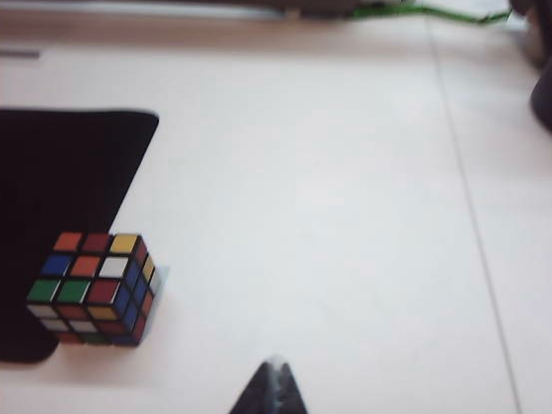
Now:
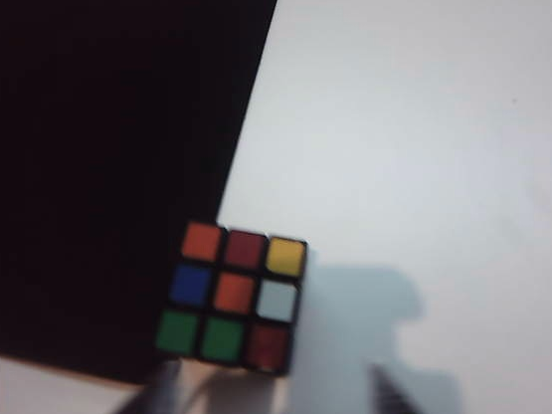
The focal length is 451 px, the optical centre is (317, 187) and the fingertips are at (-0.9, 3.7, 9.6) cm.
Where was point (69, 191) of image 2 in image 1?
out of view
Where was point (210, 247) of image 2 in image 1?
[74, 243]
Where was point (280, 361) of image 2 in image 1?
[110, 299]
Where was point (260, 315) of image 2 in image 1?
[100, 276]
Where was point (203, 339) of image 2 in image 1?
[59, 292]
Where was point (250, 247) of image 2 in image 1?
[100, 240]
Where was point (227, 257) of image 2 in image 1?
[84, 247]
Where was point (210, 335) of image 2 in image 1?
[64, 289]
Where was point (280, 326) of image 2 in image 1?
[113, 280]
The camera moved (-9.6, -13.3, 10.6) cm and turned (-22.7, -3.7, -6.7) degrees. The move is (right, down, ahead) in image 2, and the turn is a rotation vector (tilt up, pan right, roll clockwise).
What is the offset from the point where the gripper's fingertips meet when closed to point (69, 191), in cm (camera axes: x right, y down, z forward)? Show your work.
Match in image 1: out of view, so can't triangulate
Estimated depth: about 27.2 cm
Right of the camera: about -14.8 cm
Down from the camera: about 0.2 cm
From the fingertips = (right, down, depth) - fingertips = (-14.8, 0.2, 27.2) - (-0.9, 3.7, 9.6) = (-13.9, -3.5, 17.6) cm
Is that point where the fingertips would close? no
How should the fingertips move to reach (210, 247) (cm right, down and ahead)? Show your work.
Match in image 1: (74, 243)
Lens distortion: small
With the camera's turn undone = (74, 243) rotated by (22.7, 3.7, 6.7) degrees = (107, 34)
Shift in y = 34 - 247 = -213 px
Pixels from centre = 34 - 187 = -153 px
Depth = (focal length * move down - pixels from centre * move ahead) / shift = (451 * (-13.3) - (-153) * 10.6) / (-213) = (-5998.3 - (-1621.8)) / (-213) = -4376.5 / (-213) = 20.5 cm
Right of the camera = (x - centre x) * depth / focal length = (210 - 317) * 20.5 / 451 = -4.9 cm
Down from the camera = (y - centre y) * depth / focal length = (247 - 187) * 20.5 / 451 = 2.7 cm
From the fingertips = (right, down, depth) - fingertips = (-4.9, 2.7, 20.5) - (-0.9, 3.7, 9.6) = (-4.0, -1.0, 10.9) cm
Is that point where the fingertips would close? no
